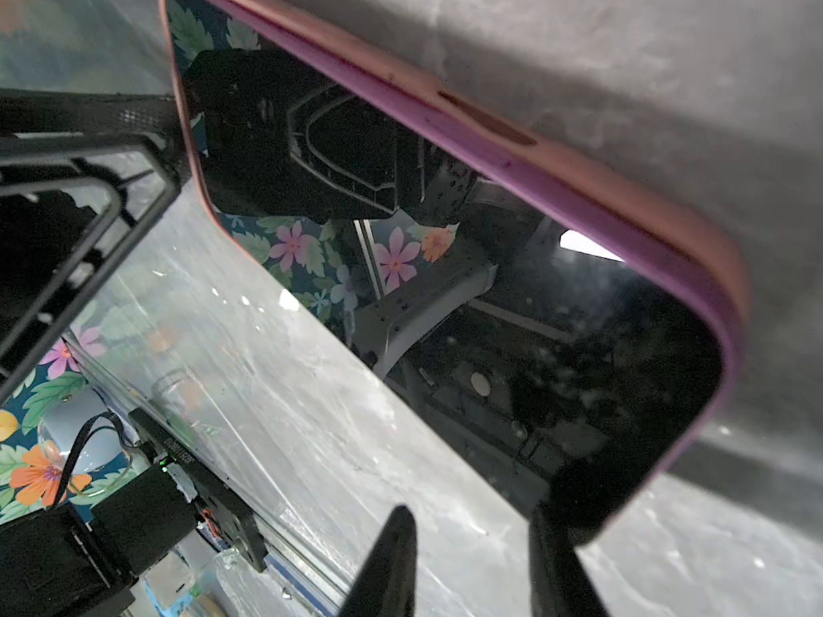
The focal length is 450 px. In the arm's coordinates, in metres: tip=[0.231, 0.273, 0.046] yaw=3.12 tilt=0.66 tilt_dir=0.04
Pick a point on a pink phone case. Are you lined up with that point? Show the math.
Pink phone case: pixel (359, 67)
Where the gripper would land, going straight down: (497, 479)
Gap right in the image ≈ -0.039 m
Gap up in the image ≈ 0.080 m
Image right, in the arm's axes = (cos(yaw), sin(yaw)) = (cos(3.12), sin(3.12)) = (-1.000, 0.022)
Image up, in the arm's axes = (-sin(yaw), cos(yaw)) = (-0.022, -1.000)
Move = gap right · image right + gap up · image up = -0.039 · (-1.000, 0.022) + 0.080 · (-0.022, -1.000) = (0.037, -0.081) m
Target = tip + move = (0.231, 0.273) + (0.037, -0.081) = (0.268, 0.192) m
Length of the move = √(0.037² + (-0.081)²) = 0.089 m
Lined up (within 0.02 m)? 0.089 ≥ 0.02, so no
